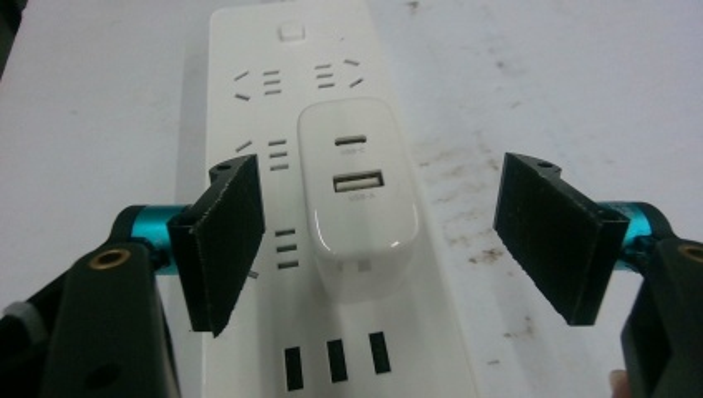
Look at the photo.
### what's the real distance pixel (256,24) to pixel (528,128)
6.1 inches

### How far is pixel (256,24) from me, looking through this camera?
7.4 inches

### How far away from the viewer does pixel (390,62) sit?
8.6 inches

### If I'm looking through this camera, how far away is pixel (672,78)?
8.3 inches

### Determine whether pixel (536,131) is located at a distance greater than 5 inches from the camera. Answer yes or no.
yes

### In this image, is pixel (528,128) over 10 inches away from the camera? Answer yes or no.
no

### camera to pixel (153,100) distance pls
8.1 inches

